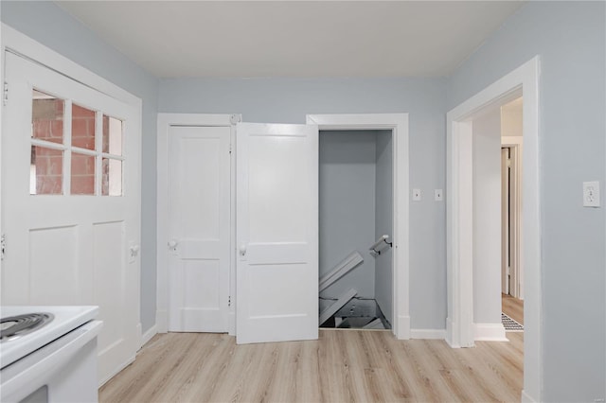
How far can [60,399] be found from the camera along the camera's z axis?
0.98 m

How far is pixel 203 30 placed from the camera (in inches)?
88.7

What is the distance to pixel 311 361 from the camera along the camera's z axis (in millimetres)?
2588

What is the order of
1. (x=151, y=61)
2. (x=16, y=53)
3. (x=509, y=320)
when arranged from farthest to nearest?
1. (x=509, y=320)
2. (x=151, y=61)
3. (x=16, y=53)

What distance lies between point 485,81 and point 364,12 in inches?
42.5

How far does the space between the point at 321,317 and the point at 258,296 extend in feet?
5.31

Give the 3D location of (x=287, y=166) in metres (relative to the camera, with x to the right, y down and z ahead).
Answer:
(-0.15, -0.32, 3.01)

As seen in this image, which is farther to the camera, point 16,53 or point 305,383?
point 305,383

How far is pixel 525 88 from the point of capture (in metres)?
1.90

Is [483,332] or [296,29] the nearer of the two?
[296,29]

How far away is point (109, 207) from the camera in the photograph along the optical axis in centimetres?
237

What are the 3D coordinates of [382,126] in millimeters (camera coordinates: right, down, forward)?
(767, -730, 3137)

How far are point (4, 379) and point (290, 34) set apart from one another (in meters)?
2.31

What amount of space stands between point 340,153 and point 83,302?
11.1 feet

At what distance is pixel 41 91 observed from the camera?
6.02ft

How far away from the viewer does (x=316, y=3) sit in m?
1.92

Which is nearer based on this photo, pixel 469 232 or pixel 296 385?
pixel 296 385

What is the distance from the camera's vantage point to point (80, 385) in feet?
3.48

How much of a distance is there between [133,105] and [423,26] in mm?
2336

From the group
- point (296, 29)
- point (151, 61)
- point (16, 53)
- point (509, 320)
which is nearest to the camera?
point (16, 53)

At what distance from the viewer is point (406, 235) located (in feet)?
10.1

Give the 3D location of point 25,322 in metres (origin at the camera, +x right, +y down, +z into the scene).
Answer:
(-0.91, 0.40, 1.06)

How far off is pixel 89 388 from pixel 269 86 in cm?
273
